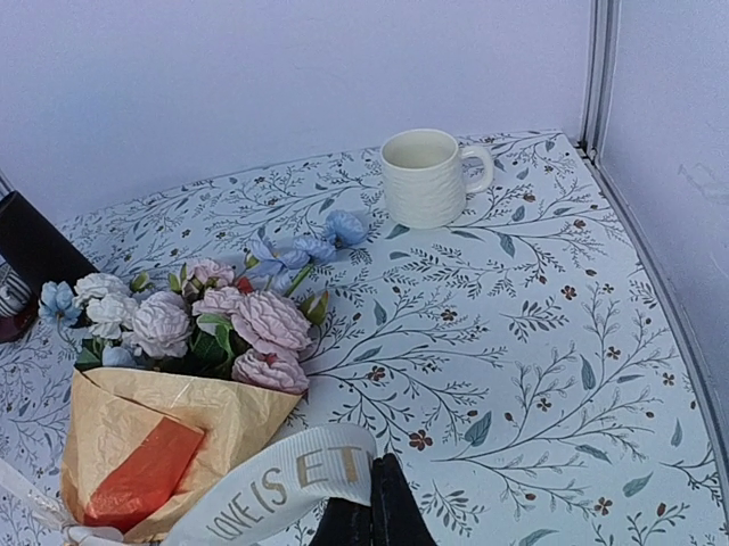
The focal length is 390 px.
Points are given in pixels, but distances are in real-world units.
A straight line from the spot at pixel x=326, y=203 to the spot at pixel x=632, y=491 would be 19.1 inches long.
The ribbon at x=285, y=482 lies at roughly 3.2 inches from the camera.
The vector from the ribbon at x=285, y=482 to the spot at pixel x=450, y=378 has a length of 10.5 inches.
